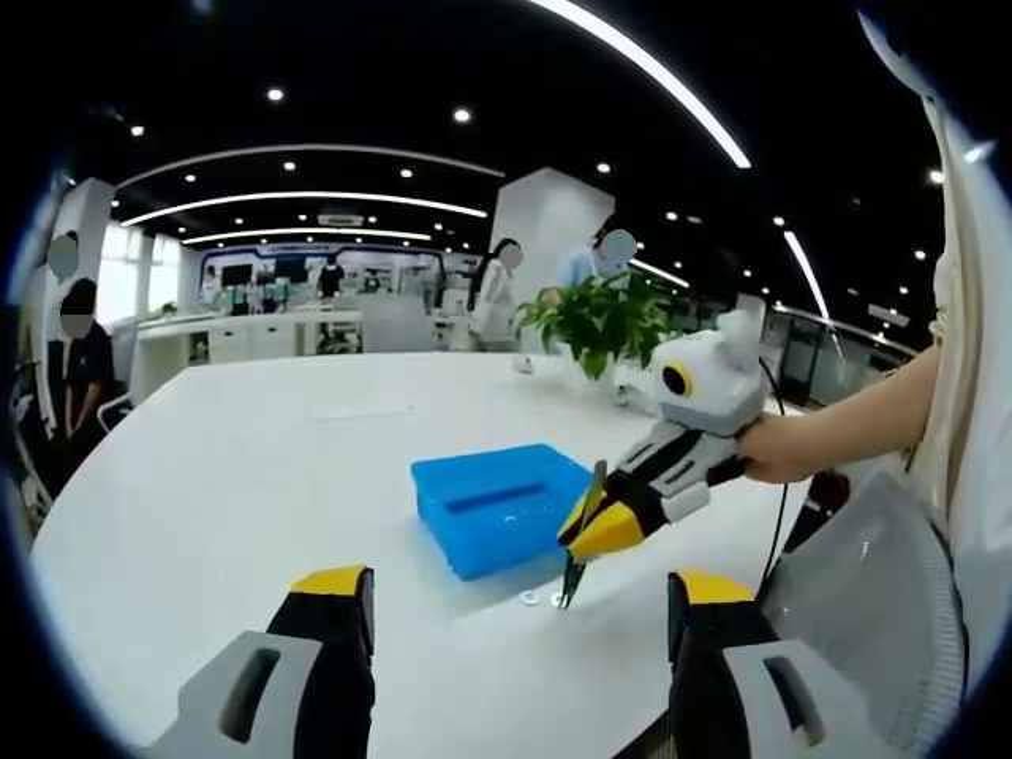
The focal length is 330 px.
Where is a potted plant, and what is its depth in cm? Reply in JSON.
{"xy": [606, 323], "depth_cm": 72.1}
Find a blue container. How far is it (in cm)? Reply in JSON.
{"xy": [494, 506], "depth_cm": 34.8}
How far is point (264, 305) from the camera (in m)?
3.78
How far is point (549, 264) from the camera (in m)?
2.95
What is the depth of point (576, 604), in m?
0.23
